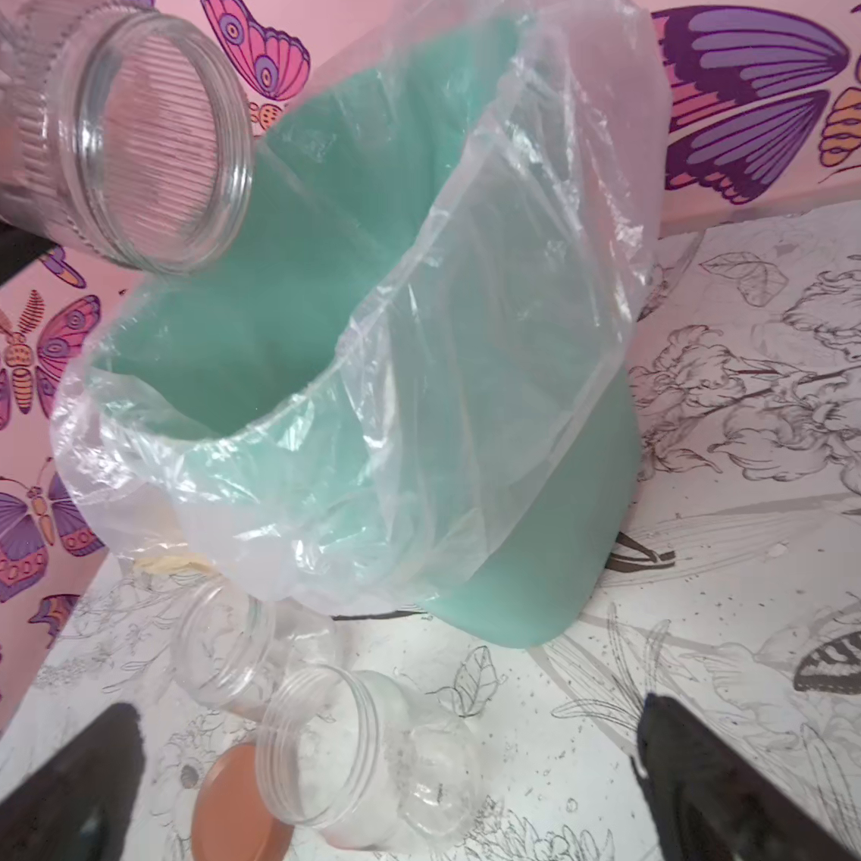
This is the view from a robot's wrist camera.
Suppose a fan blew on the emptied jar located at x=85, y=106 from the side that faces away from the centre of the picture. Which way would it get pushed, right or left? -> right
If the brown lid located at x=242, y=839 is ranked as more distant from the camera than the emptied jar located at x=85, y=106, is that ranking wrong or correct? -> correct
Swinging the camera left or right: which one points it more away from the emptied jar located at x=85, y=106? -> right
